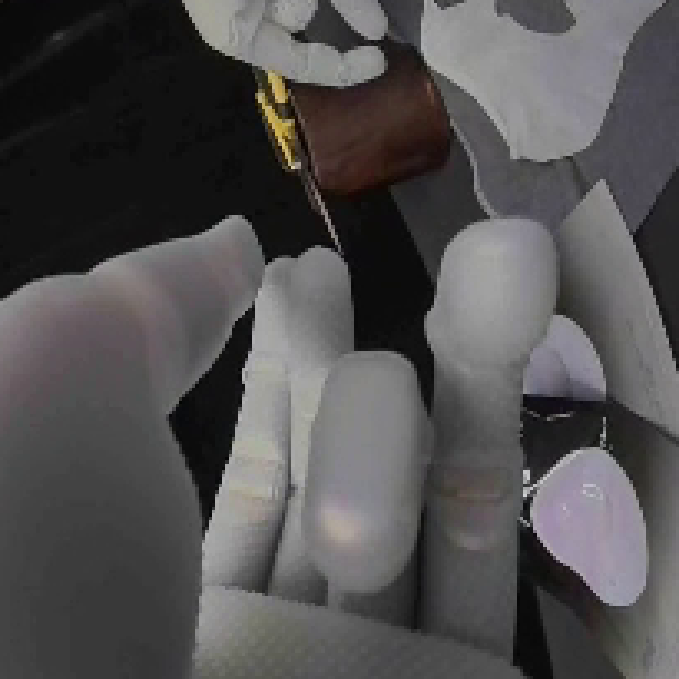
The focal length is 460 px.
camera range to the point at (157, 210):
80.0 centimetres
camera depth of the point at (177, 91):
90.6 centimetres
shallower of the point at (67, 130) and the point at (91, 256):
The point at (91, 256)
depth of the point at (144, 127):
87.5 centimetres
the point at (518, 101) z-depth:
24.9 centimetres
